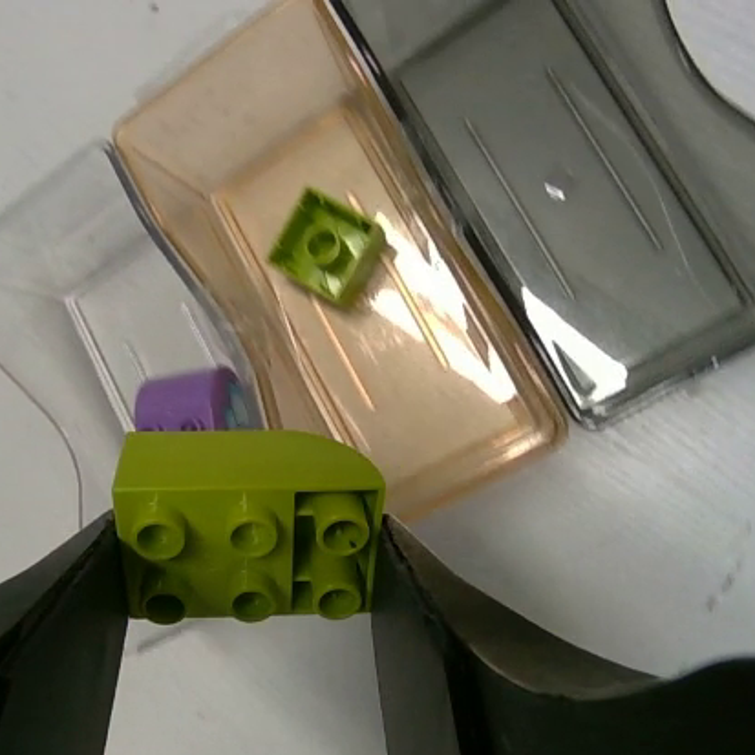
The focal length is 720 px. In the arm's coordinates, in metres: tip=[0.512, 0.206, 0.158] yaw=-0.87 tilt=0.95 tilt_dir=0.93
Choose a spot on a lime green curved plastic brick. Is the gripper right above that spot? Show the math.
Lime green curved plastic brick: pixel (249, 525)
Where the gripper would land: (253, 529)
Gap right in the picture ≈ 0.007 m
Gap up in the picture ≈ 0.002 m
Picture right, in the arm's axes = (cos(yaw), sin(yaw)) = (cos(-0.87), sin(-0.87)) = (0.645, -0.764)
Picture up, in the arm's axes = (-sin(yaw), cos(yaw)) = (0.764, 0.645)
Move = gap right × picture right + gap up × picture up = 0.007 × (0.645, -0.764) + 0.002 × (0.764, 0.645) = (0.006, -0.004) m
Goal = tip + move = (0.512, 0.206) + (0.006, -0.004) = (0.518, 0.202) m
Length of the move = √(0.006² + (-0.004)²) = 0.007 m
Lined up (within 0.02 m)? 0.007 < 0.02, so yes
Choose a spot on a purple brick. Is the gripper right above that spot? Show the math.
Purple brick: pixel (196, 401)
Where the gripper would land: (253, 529)
Gap right in the picture ≈ -0.057 m
Gap up in the picture ≈ 0.036 m
Picture right, in the arm's axes = (cos(yaw), sin(yaw)) = (cos(-0.87), sin(-0.87)) = (0.645, -0.764)
Picture up, in the arm's axes = (-sin(yaw), cos(yaw)) = (0.764, 0.645)
Move = gap right × picture right + gap up × picture up = -0.057 × (0.645, -0.764) + 0.036 × (0.764, 0.645) = (-0.009, 0.067) m
Goal = tip + move = (0.512, 0.206) + (-0.009, 0.067) = (0.503, 0.273) m
Length of the move = √((-0.009)² + 0.067²) = 0.068 m
Lined up (within 0.02 m)? 0.068 ≥ 0.02, so no
